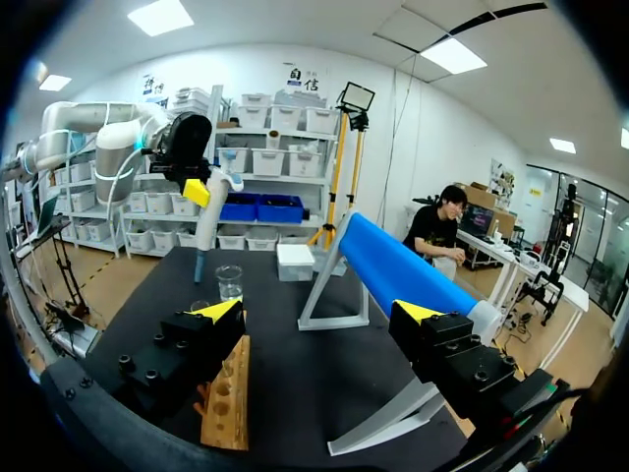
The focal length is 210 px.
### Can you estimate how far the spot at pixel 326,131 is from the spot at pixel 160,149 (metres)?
about 1.700 m

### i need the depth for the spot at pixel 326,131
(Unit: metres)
about 1.739 m

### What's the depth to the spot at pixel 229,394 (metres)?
about 0.174 m

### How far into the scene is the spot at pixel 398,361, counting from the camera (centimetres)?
about 33.6 cm

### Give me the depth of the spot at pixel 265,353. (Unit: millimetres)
about 340 mm

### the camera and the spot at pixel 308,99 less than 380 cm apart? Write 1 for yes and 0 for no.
1

